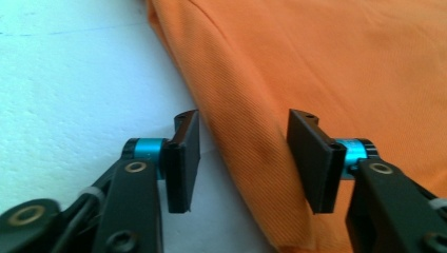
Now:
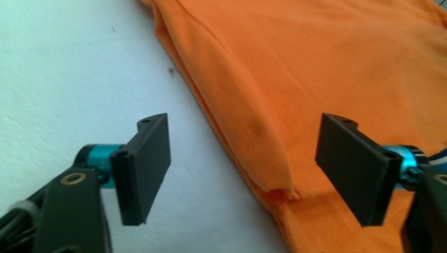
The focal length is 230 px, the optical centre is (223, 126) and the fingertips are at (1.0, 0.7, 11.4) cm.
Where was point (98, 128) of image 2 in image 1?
[129, 122]
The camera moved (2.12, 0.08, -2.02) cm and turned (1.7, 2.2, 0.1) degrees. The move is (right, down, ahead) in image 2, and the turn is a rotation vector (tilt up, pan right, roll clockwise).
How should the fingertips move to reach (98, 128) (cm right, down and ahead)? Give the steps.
In image 1: (129, 122)
Lens distortion: small
Without the rotation = (129, 122) rotated by (-1.7, -2.2, -0.1) degrees = (119, 129)
Shift in x = 119 − 98 = 21 px
Pixels from centre = 119 − 223 = -104 px
Depth = (focal length × move right − pixels from centre × move ahead) / shift = (230 × 2.12 − (-104) × (-2.02)) / 21 = (487.6 − 210.08) / 21 = 277.52 / 21 = 13.2 cm
Right of the camera = (x − centre x) × depth / focal length = (98 − 223) × 13.2 / 230 = -7.2 cm
Down from the camera = (y − centre y) × depth / focal length = (128 − 126) × 13.2 / 230 = 0.1 cm
Offset = (right, down, depth) − fingertips = (-7.2, 0.1, 13.2) − (1.0, 0.7, 11.4) = (-8.2, -0.6, 1.8) cm
Between the fingers? no
